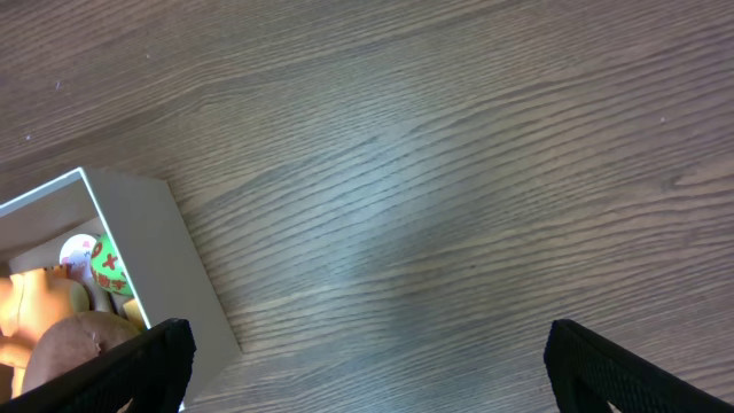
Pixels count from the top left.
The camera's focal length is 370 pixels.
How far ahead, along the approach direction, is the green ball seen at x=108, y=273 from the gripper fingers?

approx. 0.174 m

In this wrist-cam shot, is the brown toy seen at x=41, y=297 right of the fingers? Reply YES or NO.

NO

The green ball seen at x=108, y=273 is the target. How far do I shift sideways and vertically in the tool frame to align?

0.207 m left, 0.102 m down

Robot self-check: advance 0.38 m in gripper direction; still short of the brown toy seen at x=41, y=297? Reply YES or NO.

NO

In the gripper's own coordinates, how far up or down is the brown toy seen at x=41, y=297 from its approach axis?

0.124 m down

